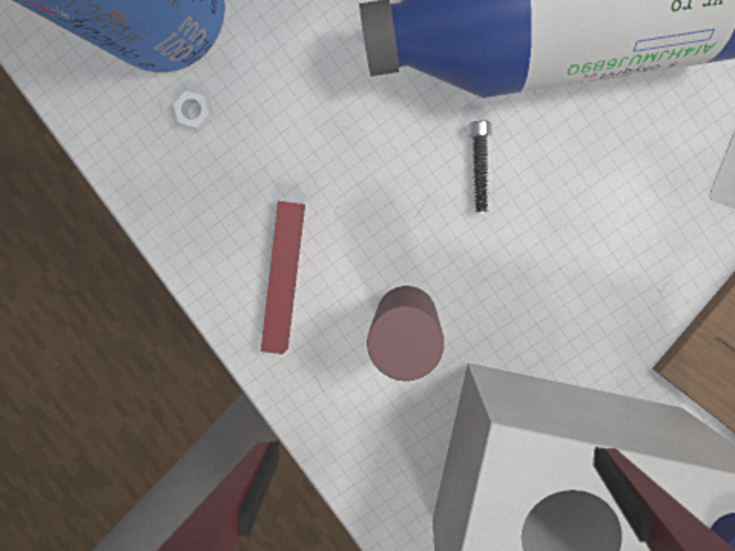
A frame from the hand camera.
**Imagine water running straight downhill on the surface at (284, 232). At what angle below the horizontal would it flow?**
0 degrees

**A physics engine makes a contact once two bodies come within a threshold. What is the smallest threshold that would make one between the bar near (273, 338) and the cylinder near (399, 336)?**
4.4 cm

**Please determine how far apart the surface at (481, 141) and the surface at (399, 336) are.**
10.7 cm

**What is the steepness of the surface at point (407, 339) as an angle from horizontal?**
0 degrees

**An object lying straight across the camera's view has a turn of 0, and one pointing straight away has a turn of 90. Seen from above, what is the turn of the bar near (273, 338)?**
83 degrees

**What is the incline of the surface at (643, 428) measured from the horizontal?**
90 degrees

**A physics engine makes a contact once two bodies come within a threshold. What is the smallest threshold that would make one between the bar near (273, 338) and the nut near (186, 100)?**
5.4 cm

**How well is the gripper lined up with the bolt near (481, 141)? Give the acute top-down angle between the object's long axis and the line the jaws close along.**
87 degrees

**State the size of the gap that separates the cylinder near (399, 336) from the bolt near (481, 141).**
4.8 cm

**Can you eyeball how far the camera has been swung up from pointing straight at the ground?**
8 degrees

